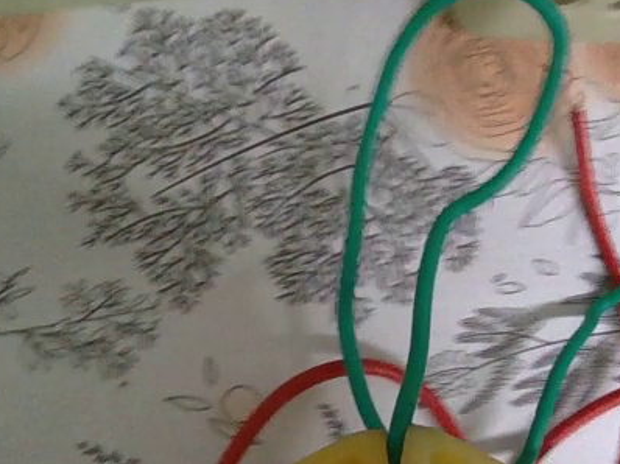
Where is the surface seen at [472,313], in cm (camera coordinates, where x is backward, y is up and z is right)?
(-12.7, -1.8, 3.5)

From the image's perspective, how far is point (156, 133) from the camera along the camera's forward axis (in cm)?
12.1

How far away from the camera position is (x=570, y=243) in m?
0.134

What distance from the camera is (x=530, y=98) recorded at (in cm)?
13.6

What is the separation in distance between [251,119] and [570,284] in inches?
3.12

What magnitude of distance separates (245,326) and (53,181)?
4.4 cm

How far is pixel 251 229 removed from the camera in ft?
0.399

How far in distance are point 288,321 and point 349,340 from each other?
0.012m

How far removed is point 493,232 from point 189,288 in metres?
0.065

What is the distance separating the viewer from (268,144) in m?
0.124

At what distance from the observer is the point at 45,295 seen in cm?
11.4

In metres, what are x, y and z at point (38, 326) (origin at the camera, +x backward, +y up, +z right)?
(-0.113, -0.017, -0.048)

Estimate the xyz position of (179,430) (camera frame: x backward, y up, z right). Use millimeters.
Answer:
(-114, -37, -24)

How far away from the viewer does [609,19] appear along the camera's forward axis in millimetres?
121

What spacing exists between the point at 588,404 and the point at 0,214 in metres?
0.124

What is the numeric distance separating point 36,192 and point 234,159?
0.117ft

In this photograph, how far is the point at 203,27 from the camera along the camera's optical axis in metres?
0.125

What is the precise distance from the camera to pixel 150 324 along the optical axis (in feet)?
0.381
